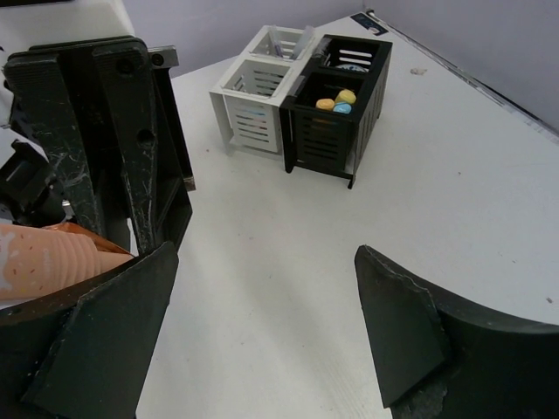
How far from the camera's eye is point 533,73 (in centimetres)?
57.4

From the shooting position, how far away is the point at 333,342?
397mm

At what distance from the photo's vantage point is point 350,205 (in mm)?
505

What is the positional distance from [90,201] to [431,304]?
147 millimetres

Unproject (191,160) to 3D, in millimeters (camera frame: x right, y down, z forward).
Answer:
(-151, -94, 588)

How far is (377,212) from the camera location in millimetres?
494

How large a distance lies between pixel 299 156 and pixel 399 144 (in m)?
0.175

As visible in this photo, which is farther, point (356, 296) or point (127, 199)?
point (356, 296)

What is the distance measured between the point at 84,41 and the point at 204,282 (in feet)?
1.112

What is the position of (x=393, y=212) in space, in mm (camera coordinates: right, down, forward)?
(164, -3, 492)

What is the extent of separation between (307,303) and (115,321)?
1.151 feet

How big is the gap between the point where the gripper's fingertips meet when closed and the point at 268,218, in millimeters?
357

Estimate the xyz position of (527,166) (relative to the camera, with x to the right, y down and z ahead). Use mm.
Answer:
(379, -74, 517)

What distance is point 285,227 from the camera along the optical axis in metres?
0.494

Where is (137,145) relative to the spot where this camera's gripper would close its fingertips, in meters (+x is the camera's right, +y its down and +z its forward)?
(-0.062, -0.050, 0.013)

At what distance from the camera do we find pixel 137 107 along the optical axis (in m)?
0.161

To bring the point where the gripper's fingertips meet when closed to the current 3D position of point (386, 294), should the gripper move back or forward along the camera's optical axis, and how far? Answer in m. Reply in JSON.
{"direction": "back", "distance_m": 0.038}

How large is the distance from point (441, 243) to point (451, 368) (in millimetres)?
427

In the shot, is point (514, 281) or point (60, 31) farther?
point (514, 281)

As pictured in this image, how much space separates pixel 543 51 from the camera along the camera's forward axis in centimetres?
54.6

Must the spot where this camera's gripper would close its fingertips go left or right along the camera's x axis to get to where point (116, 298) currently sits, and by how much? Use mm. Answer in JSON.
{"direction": "left", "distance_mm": 40}

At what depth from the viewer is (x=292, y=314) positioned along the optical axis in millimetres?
420

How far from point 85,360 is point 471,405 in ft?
0.282

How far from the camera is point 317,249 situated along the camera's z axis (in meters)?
0.469

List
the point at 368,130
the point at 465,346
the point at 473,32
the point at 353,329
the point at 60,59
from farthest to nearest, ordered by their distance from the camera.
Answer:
1. the point at 473,32
2. the point at 368,130
3. the point at 353,329
4. the point at 60,59
5. the point at 465,346

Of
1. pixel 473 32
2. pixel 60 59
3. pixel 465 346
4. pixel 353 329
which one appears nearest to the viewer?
pixel 465 346
